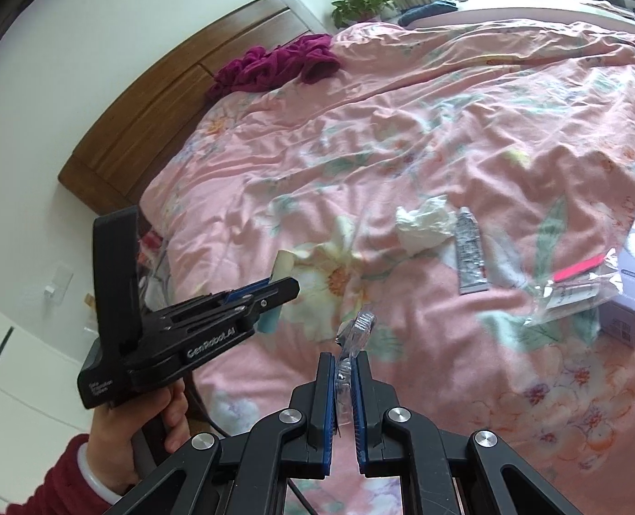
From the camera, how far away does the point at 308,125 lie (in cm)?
64.1

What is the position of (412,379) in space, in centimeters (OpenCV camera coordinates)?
(7.4, 9.5, 19.6)

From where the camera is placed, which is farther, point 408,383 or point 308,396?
point 408,383

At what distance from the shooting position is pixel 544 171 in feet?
0.634

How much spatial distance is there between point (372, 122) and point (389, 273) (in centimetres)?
33.2

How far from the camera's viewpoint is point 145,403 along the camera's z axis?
5.28 inches

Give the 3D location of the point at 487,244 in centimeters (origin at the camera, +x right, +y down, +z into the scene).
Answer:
(14.3, -1.4, 20.8)

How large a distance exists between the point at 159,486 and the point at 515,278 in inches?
9.44

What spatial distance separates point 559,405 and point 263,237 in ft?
1.289

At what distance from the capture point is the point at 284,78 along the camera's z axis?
30.73 inches

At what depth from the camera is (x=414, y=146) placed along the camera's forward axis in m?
0.326

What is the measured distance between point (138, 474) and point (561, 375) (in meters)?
0.303

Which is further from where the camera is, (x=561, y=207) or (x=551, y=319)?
(x=561, y=207)

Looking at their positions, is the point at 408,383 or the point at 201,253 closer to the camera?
the point at 408,383

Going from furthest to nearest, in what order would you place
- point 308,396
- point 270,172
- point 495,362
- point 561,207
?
point 270,172 → point 561,207 → point 495,362 → point 308,396

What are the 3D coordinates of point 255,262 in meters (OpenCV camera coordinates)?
(-0.085, 0.006, 0.378)

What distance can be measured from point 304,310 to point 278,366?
72 millimetres

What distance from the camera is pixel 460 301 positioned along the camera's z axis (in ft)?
0.639

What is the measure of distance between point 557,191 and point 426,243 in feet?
0.460

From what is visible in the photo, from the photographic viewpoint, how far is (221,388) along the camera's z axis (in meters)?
0.292

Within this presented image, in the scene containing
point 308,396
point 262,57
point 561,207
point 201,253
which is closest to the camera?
point 308,396

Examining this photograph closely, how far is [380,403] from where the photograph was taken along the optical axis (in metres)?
0.077

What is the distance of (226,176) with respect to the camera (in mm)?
652
